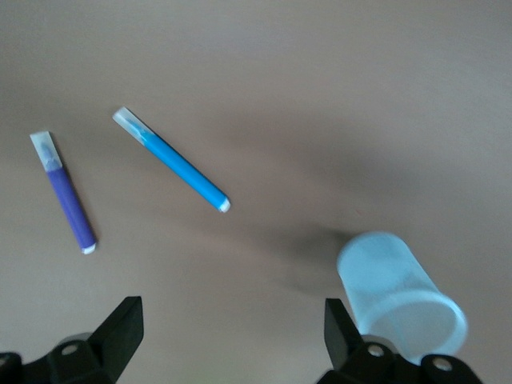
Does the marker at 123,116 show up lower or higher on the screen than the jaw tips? Higher.
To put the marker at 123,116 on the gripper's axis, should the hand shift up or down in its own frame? Up.
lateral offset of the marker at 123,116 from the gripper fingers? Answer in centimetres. Left: 11.0cm.
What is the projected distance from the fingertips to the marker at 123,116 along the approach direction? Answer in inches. Approx. 5.1in.
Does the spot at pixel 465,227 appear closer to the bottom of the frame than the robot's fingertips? No.
